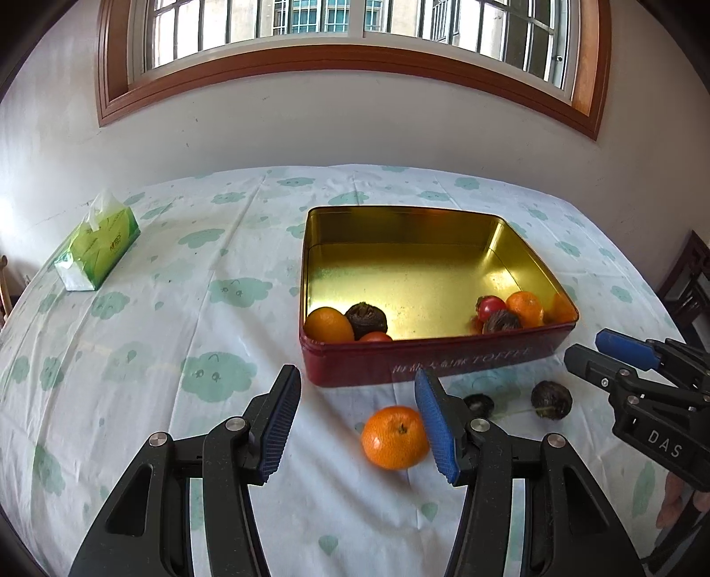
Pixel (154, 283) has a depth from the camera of 251 millimeters.
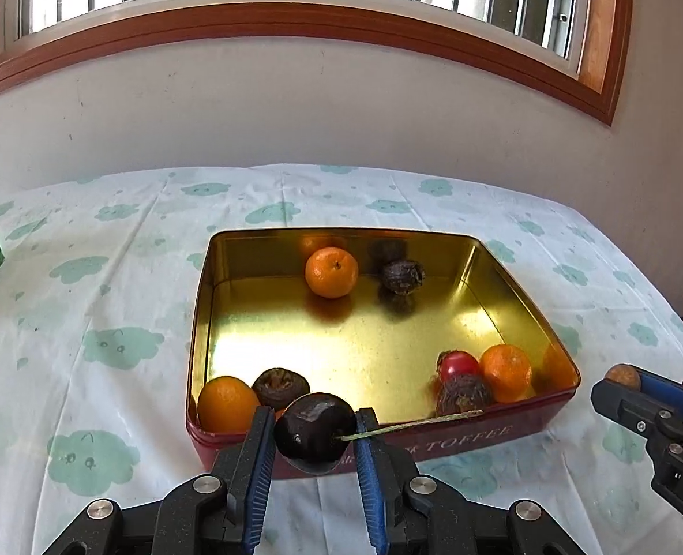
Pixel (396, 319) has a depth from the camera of 282 millimeters.
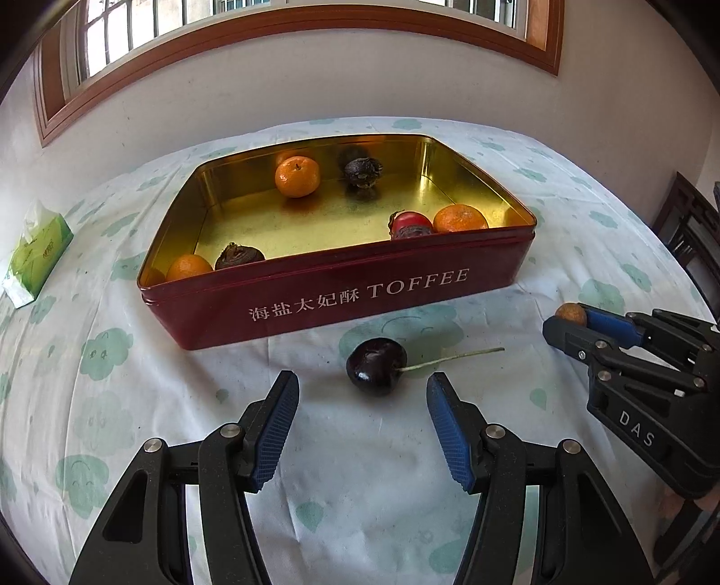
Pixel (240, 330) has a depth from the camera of 138 millimeters.
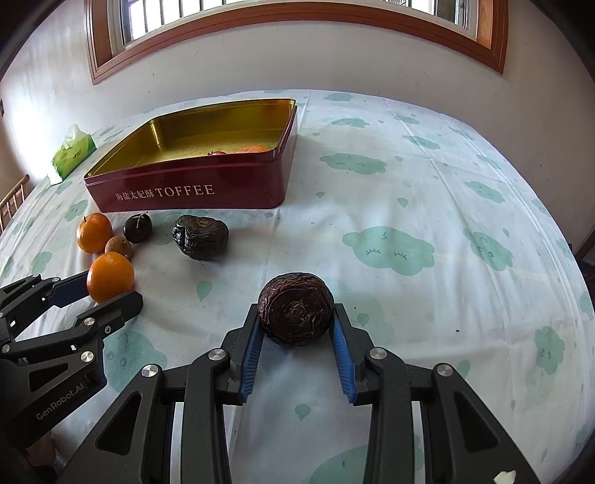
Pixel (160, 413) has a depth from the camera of 51 millimeters.
